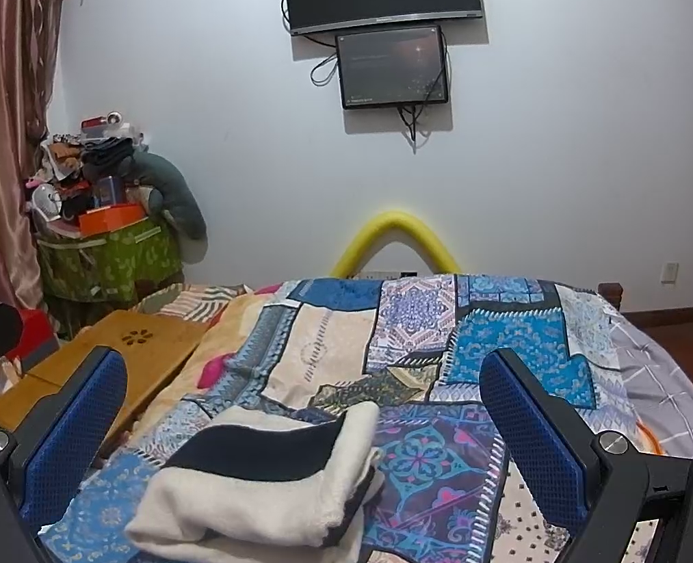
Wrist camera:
Next: depth of the spot at pixel (349, 273) minus depth of the spot at pixel (83, 344). Measure in feet. Number only. Answer: 2.9
Under 0.6 feet from the camera, the spot at pixel (498, 455)? Answer: No
Can you tell how far the spot at pixel (337, 85) is from the camera in feet? Number only. Answer: 5.0
Find the real distance, not the image one, between the spot at pixel (2, 207) and the spot at pixel (337, 85). Measure in feet. Number only. Answer: 5.2
What distance separates the spot at pixel (553, 97) from the camera in feet? Number only. Answer: 4.4
The spot at pixel (2, 207) is how far from the camera in feet? Number only. Answer: 4.6
camera to the spot at pixel (427, 243) distance pls
Measure in feet. Number only. Answer: 5.4
Judging from the image, how far is the spot at pixel (498, 455) from the spot at pixel (553, 97) in feet? Number only. Answer: 4.6
